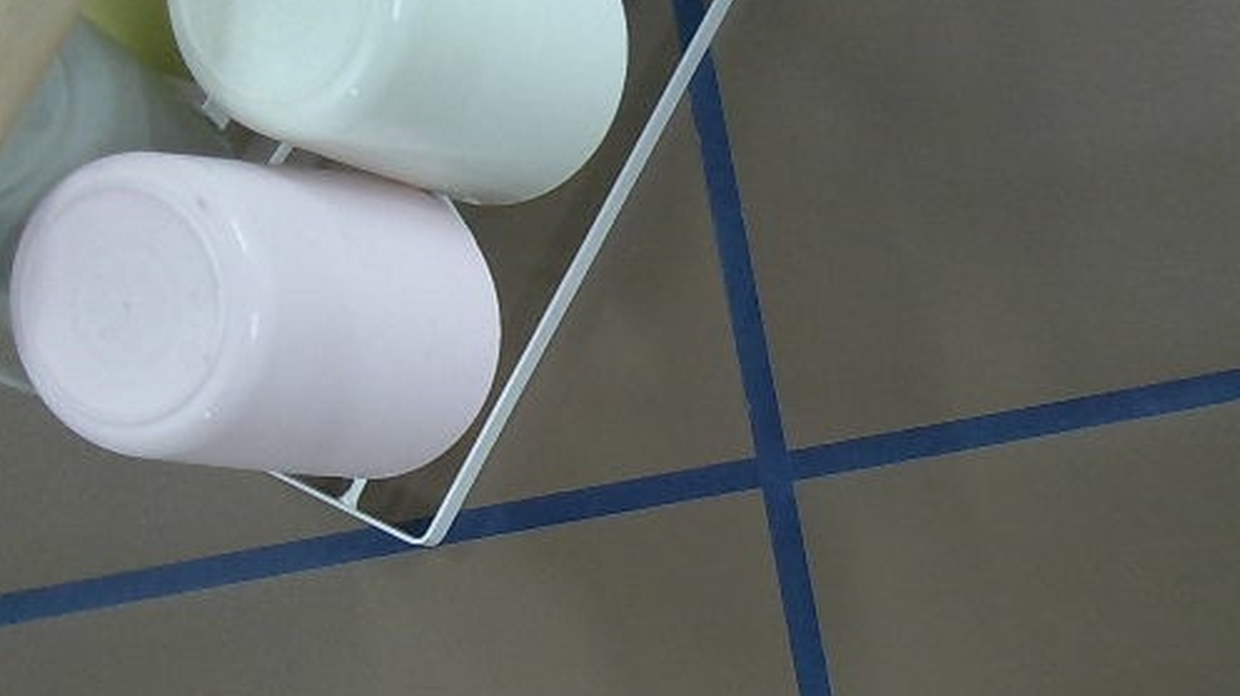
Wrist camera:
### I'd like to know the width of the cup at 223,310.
~61 millimeters.

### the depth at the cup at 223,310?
~219 millimeters.

